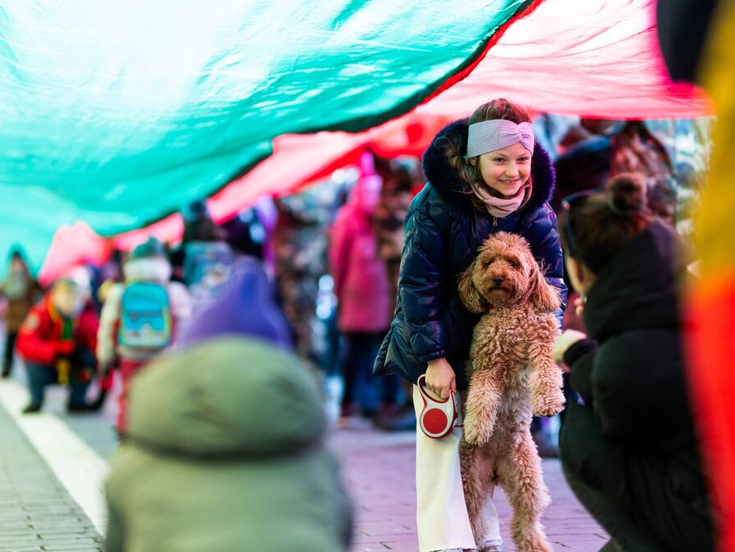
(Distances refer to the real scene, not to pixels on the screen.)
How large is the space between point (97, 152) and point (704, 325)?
218 inches

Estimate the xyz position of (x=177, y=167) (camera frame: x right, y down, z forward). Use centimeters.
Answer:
(-129, -74, 792)

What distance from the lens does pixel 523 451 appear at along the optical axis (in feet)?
16.6

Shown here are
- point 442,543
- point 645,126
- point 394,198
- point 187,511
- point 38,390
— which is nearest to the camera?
point 187,511

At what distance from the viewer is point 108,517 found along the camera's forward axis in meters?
2.81

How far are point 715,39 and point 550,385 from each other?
8.36ft

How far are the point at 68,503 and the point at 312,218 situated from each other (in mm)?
6922

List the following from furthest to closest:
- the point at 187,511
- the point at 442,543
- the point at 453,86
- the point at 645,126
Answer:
the point at 645,126, the point at 453,86, the point at 442,543, the point at 187,511

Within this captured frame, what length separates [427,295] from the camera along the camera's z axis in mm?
4870

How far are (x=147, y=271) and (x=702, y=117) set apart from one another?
4.42m

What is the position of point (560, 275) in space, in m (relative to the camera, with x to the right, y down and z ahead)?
(0.85, 0.00, 5.09)

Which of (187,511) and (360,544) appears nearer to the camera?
(187,511)

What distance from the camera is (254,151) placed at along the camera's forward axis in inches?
317

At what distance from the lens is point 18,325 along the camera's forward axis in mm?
17530

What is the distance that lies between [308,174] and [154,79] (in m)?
5.17

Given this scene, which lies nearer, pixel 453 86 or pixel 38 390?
pixel 453 86

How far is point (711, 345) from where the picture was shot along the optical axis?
2045mm

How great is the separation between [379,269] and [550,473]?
11.0 feet

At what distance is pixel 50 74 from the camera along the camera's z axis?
5641mm

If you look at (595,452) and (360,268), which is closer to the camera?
(595,452)

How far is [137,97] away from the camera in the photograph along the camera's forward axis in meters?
6.08

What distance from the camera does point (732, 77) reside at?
202 cm

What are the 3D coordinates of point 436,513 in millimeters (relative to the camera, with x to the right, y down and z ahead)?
(291, 1001, 4883)
